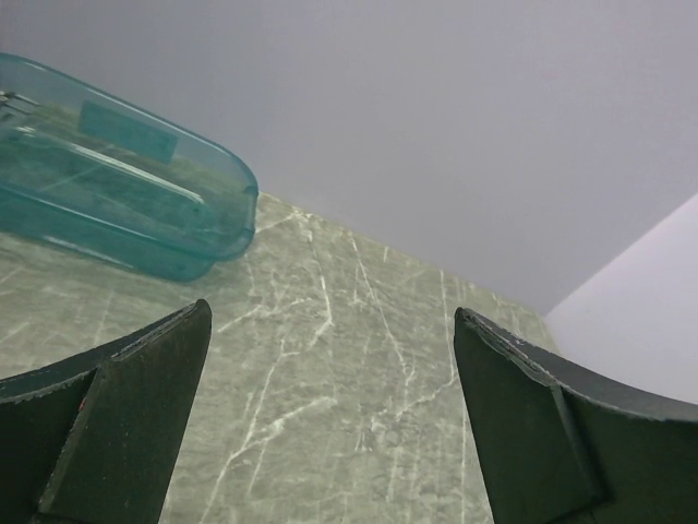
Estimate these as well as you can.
Query: Depth of the surface at (197, 393) from the viewer? Tell me briefly.
Result: Maybe 440 mm.
Query: Depth to the surface at (201, 161), please. Tell me briefly.
Result: It's about 638 mm away.
Query: Relative to the surface at (228, 395), how far back does the surface at (407, 326) sit? Tell me briefly.
Result: It's 269 mm farther away.
Query: Looking at this photo, what's the depth of the surface at (83, 42)? Tell me briefly.
Result: The surface at (83, 42) sits about 587 mm away.
Query: Is the surface at (281, 200) less than 1000 mm out from the lens? (Y/N)
Result: Y
Query: Find the distance between the surface at (255, 378) and the camera. Tell me briefly.
Result: I'd estimate 491 mm.
Query: Please compute the straight-line distance between the surface at (407, 326) and the surface at (281, 200). Tell me briefly.
Result: The distance is about 321 mm.
